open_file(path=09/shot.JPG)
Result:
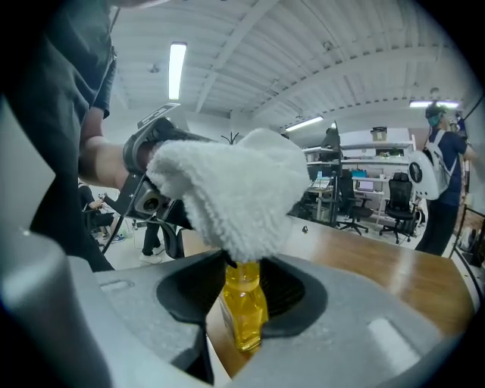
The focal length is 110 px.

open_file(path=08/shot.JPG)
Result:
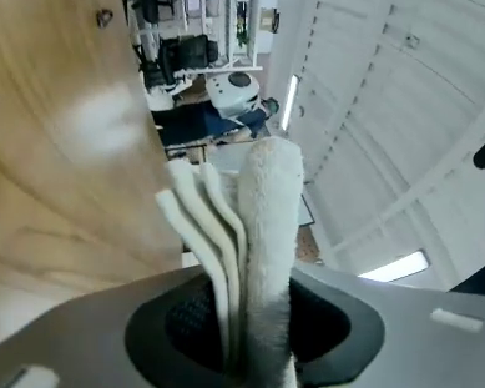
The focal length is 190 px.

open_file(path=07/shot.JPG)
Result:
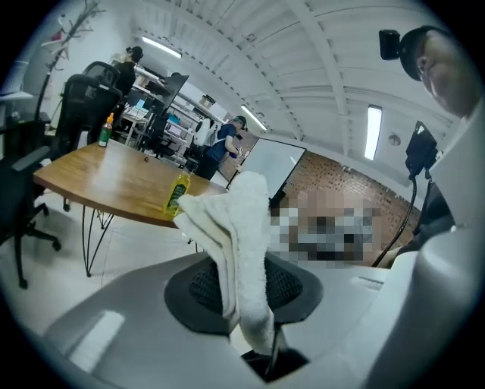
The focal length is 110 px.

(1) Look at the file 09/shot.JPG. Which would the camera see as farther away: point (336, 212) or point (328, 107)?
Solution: Point (328, 107)
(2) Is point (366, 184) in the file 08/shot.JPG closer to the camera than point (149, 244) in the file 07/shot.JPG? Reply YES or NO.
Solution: NO
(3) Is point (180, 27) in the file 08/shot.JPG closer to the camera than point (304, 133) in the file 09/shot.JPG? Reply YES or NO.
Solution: YES
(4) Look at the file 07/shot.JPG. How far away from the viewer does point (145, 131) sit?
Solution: 161 cm
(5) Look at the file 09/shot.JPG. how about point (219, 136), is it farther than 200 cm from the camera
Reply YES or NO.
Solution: YES
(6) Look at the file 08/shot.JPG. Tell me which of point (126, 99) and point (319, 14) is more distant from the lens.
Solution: Point (319, 14)
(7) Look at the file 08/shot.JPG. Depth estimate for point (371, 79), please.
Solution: 183 cm
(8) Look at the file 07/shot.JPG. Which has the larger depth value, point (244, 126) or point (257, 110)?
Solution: Point (257, 110)
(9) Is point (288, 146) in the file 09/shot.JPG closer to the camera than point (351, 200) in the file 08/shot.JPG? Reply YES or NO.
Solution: YES
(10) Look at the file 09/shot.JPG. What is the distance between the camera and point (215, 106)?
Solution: 261 cm
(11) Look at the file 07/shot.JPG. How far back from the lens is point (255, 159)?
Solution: 215 cm
